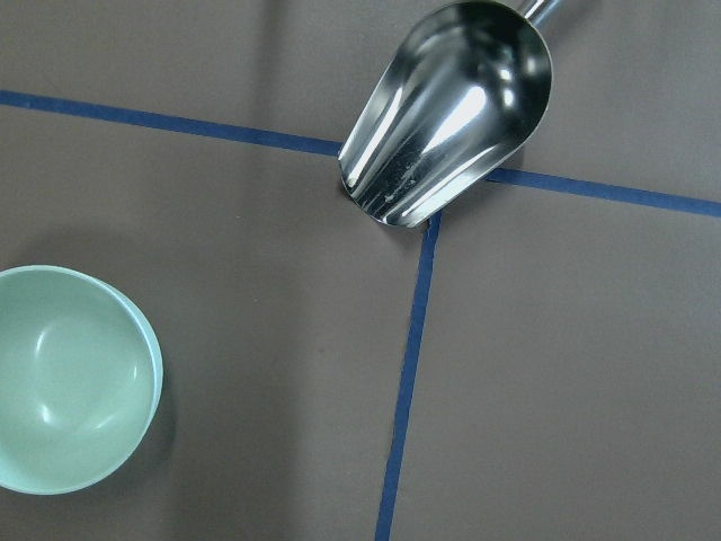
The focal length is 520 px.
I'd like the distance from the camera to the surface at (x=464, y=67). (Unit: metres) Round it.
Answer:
0.33 m
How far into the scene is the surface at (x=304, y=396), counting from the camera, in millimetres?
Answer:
363 mm
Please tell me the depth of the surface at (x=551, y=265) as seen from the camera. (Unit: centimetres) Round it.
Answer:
36 cm
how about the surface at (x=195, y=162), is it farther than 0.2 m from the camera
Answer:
yes
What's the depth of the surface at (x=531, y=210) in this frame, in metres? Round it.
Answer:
0.36 m
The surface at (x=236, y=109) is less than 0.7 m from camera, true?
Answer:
yes
